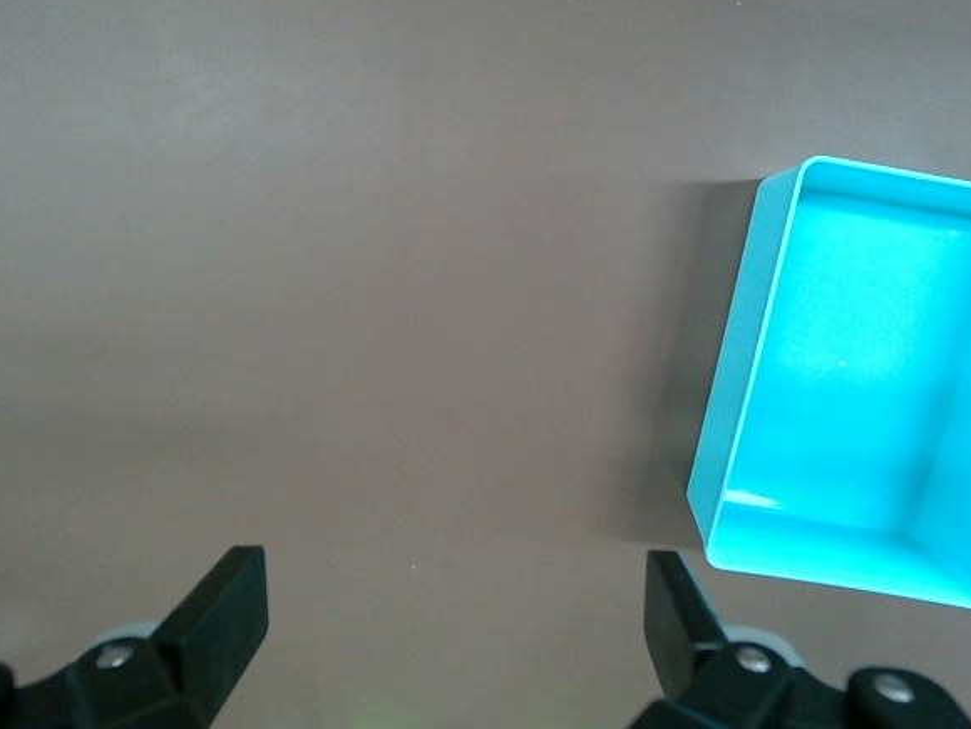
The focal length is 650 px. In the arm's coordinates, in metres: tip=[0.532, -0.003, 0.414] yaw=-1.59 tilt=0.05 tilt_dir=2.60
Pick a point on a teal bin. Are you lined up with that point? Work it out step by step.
Teal bin: at (729, 428)
Where the gripper would land: (498, 323)
Gap right in the image ~ 0.178 m
Gap up in the image ~ -0.070 m
Image right, in the arm's axes = (cos(yaw), sin(yaw)) = (cos(-1.59), sin(-1.59)) = (-0.019, -1.000)
Image up, in the arm's axes = (-sin(yaw), cos(yaw)) = (1.000, -0.019)
Move = gap right * image right + gap up * image up = 0.178 * (-0.019, -1.000) + (-0.070) * (1.000, -0.019) = (-0.073, -0.177) m
Target = tip + move = (0.532, -0.003) + (-0.073, -0.177) = (0.459, -0.180) m
Distance to move = sqrt((-0.073)**2 + (-0.177)**2) = 0.191 m
Lined up (within 0.02 m)? 0.191 >= 0.02, so no
